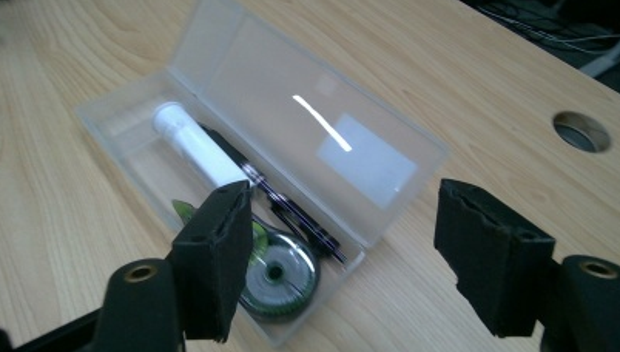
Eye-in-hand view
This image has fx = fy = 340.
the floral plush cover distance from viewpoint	no floral plush cover visible
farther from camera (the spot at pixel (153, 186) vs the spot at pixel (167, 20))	the spot at pixel (167, 20)
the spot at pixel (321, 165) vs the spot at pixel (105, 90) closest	the spot at pixel (321, 165)
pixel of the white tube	(196, 152)
